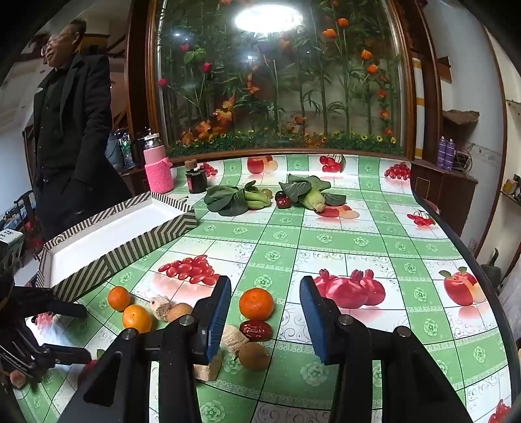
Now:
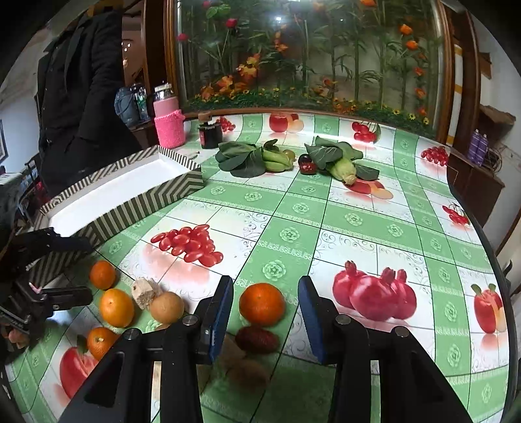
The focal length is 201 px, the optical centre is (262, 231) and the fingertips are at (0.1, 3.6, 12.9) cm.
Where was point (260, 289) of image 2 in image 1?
[253, 292]
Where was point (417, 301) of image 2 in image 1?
[385, 290]
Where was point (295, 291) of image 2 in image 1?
[282, 294]
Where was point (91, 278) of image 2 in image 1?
[109, 300]
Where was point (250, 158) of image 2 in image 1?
[234, 199]
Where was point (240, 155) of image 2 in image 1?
[225, 197]
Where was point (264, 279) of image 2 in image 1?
[256, 287]
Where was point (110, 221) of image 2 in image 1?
[120, 255]
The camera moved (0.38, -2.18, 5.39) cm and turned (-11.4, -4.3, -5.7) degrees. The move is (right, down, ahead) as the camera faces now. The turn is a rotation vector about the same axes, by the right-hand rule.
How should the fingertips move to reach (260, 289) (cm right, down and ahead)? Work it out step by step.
Match in image 1: (253, 292)
Lens distortion: small
Without the rotation = (253, 292) rotated by (11.4, 4.3, 5.7) degrees = (264, 250)
Shift in y = 250 − 289 = -39 px
Pixels from centre = 250 − 231 = 19 px
Depth = (focal length × move down − pixels from centre × move ahead) ÷ shift = (201 × (-2.18) − 19 × 5.39) ÷ (-39) = (-438.18 − 102.41) ÷ (-39) = -540.59 ÷ (-39) = 13.9 cm
Right of the camera = (x − centre x) × depth ÷ focal length = (260 − 262) × 13.9 ÷ 201 = -0.1 cm
Down from the camera = (y − centre y) × depth ÷ focal length = (289 − 231) × 13.9 ÷ 201 = 4.0 cm
From the fingertips = (right, down, depth) − fingertips = (-0.1, 4.0, 13.9) − (0.1, 3.6, 12.9) = (-0.2, 0.4, 1.0) cm
If I closed now, would that point be between the fingertips? maybe
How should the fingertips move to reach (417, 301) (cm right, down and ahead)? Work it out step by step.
Match in image 1: (385, 290)
Lens distortion: too large to triangulate
Depth ≈ 14.1 cm
Right of the camera ≈ 14.8 cm
Down from the camera ≈ 6.7 cm
From the fingertips = (right, down, depth) − fingertips = (14.8, 6.7, 14.1) − (0.1, 3.6, 12.9) = (14.7, 3.1, 1.2) cm
If I closed now, would that point be between the fingertips? no
